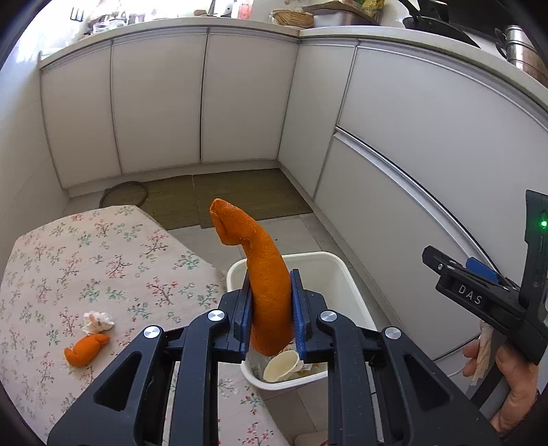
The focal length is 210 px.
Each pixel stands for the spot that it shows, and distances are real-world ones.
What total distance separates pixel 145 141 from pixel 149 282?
2.442 feet

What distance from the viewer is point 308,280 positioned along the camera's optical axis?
1.428 feet

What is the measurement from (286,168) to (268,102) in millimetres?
376

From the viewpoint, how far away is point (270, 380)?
344 mm

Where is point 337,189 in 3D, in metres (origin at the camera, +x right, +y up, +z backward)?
(0.217, 0.120, -0.699)

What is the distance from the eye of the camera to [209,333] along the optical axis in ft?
0.22

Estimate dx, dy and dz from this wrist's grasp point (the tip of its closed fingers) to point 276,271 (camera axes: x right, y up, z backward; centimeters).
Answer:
(0.2, 1.2, 3.1)

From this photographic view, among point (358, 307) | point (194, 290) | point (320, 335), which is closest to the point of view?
point (320, 335)

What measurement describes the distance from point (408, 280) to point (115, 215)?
28.90 inches

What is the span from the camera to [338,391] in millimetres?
44

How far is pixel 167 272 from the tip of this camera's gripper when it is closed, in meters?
0.27

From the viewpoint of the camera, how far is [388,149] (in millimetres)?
467

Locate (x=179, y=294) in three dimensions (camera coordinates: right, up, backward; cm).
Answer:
(-14.9, -11.0, -29.7)

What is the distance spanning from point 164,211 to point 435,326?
3.321 ft

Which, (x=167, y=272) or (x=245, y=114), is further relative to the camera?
(x=245, y=114)

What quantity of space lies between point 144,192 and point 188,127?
0.37 meters

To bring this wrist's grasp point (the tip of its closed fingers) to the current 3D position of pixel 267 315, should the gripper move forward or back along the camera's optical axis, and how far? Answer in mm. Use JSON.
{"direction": "back", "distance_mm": 40}

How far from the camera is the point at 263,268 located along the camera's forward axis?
3.86 inches

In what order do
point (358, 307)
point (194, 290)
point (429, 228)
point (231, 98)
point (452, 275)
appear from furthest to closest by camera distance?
point (231, 98), point (429, 228), point (358, 307), point (194, 290), point (452, 275)

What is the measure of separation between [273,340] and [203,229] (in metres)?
0.72

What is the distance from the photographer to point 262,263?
9.9cm

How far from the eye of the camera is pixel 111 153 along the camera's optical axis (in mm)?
710

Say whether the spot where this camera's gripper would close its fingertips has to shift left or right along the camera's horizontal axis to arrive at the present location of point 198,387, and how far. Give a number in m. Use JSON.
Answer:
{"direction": "left", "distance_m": 0.020}

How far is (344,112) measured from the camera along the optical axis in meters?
0.58

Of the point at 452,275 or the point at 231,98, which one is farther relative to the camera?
the point at 231,98

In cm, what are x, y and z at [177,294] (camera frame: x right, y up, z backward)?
(-15.2, -11.1, -29.4)

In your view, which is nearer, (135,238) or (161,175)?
(135,238)
